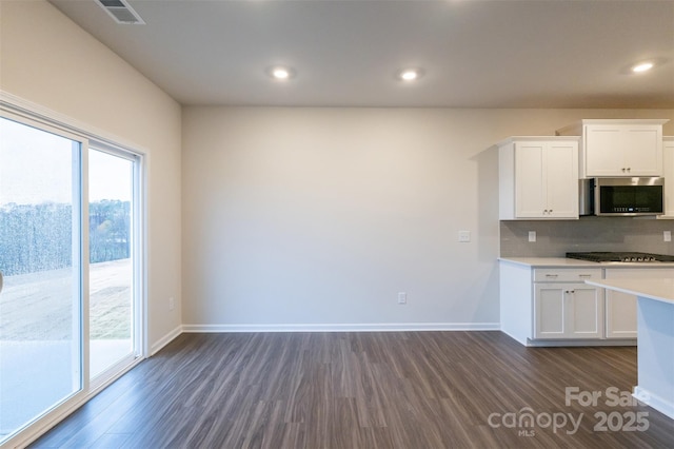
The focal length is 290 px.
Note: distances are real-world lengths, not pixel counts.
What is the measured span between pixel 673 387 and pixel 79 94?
4688mm

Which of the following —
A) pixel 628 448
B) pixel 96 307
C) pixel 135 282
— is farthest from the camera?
pixel 135 282

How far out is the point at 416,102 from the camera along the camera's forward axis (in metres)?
3.41

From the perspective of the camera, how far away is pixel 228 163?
3.52 meters

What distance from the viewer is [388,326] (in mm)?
3551

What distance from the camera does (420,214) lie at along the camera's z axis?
11.7 feet

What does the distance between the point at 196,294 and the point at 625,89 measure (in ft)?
17.6

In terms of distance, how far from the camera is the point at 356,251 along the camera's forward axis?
3.57 meters

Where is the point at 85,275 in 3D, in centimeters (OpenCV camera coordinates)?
(-189, 38, 215)

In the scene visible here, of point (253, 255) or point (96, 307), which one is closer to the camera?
point (96, 307)

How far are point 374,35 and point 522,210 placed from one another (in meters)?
2.52

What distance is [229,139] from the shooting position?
3521 mm

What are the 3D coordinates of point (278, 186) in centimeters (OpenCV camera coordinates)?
(-72, -48, 354)

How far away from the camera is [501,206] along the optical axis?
3.54 metres

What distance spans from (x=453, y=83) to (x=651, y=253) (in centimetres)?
329

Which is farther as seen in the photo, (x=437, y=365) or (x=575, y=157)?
(x=575, y=157)

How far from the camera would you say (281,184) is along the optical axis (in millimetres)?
3539

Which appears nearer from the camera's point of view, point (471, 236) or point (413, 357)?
point (413, 357)

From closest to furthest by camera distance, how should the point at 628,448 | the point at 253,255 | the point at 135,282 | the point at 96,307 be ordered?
the point at 628,448 < the point at 96,307 < the point at 135,282 < the point at 253,255

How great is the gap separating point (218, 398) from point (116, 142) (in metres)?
2.28

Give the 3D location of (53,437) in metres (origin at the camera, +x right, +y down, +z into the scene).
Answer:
(-1.79, 1.34, 1.80)

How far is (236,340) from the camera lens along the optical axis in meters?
3.25

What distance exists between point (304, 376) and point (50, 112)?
105 inches
